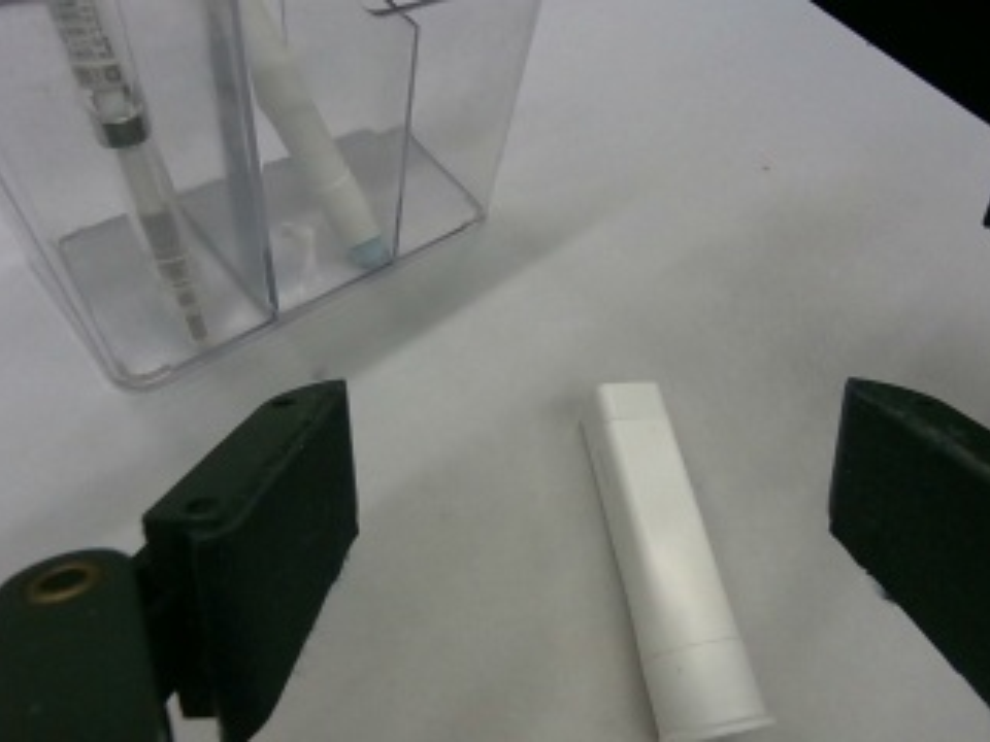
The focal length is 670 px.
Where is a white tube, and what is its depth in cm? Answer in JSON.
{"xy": [706, 703], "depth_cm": 14.1}
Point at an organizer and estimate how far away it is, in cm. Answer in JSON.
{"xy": [233, 146], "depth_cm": 13.8}
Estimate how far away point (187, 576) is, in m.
0.063
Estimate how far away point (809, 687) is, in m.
0.173
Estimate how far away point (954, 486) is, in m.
0.074
